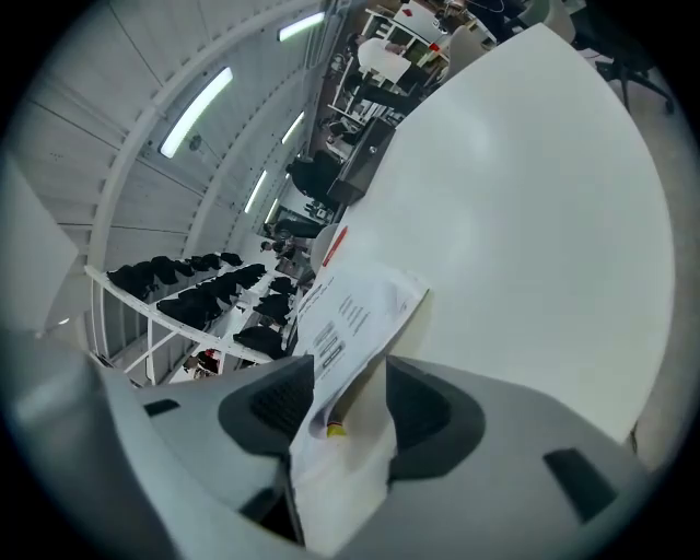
- the spot at pixel [200, 212] behind the spot at pixel [424, 185] (depth): 2075 millimeters.
- the spot at pixel [354, 429] depth estimate: 112 millimeters.
- depth reading for the spot at pixel [401, 244]: 170 millimeters.
- the spot at pixel [360, 376]-the spot at pixel [479, 249] closer to camera: The spot at pixel [479, 249].
- straight-line distance the spot at pixel [470, 179] to the spot at pixel [479, 249]: 70 millimeters.
- the spot at pixel [401, 244] → the spot at pixel [200, 212] length: 3587 millimeters.
